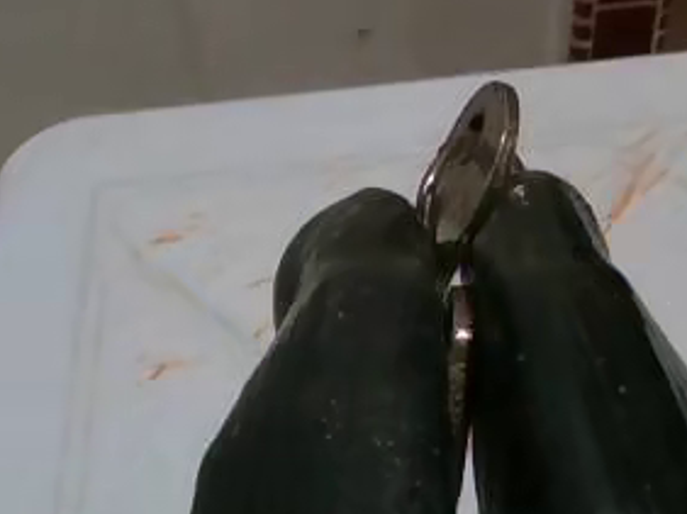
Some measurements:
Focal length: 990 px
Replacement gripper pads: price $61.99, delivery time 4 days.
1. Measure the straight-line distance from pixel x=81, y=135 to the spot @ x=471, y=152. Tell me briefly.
Roughly 0.193 m.
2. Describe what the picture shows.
Two dark gripper fingers hold a shiny metal object above a white surface with orange-brown marks, with a bit of brick visible in the background.
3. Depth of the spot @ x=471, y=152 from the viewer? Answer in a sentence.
It's 0.098 m away.
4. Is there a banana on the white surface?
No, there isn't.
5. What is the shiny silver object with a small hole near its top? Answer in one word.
Key
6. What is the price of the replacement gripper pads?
The replacement gripper pads cost $61.99.
